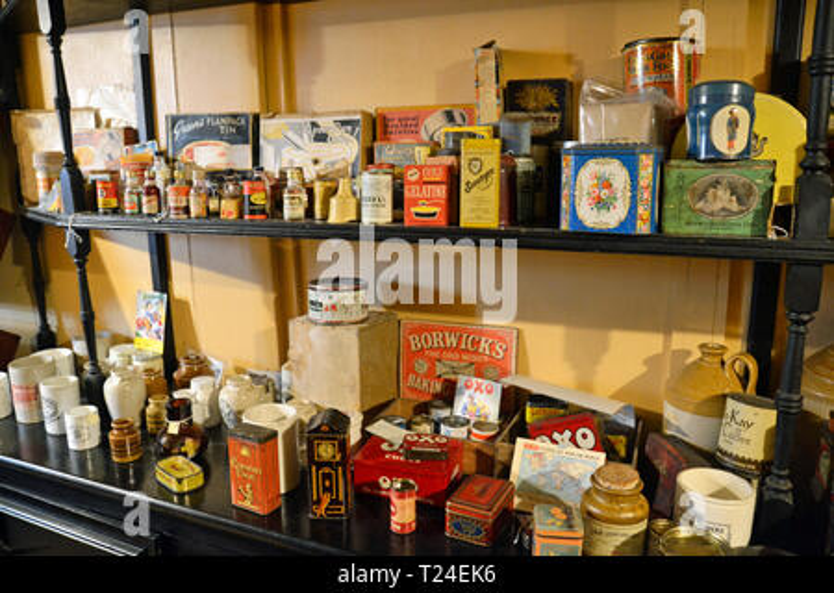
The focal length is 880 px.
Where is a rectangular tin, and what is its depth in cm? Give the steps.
Pixel: (718, 197)
Edge pixels: (664, 201), (771, 195)
Size in the image = √((771 − 664)² + (201 − 195)²) = 107 px
Actual size ≈ 16.5 cm
Distance = focal length × actual size / size in the image = 880 × 16.5 / 107 = 135.7 cm
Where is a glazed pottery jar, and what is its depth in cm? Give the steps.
Pixel: (705, 395)
Edge pixels: (677, 436), (738, 353)
Size in the image = √((738 − 677)² + (436 − 353)²) = 103 px
Actual size ≈ 18.2 cm
Distance = focal length × actual size / size in the image = 880 × 18.2 / 103 = 155.5 cm
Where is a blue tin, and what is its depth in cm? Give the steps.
Pixel: (610, 188)
Edge pixels: (562, 188), (658, 186)
Size in the image = √((658 − 562)² + (188 − 186)²) = 96 px
Actual size ≈ 15.3 cm
Distance = focal length × actual size / size in the image = 880 × 15.3 / 96 = 140.2 cm
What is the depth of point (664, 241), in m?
1.375
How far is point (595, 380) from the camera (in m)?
1.772
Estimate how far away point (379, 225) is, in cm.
158.2
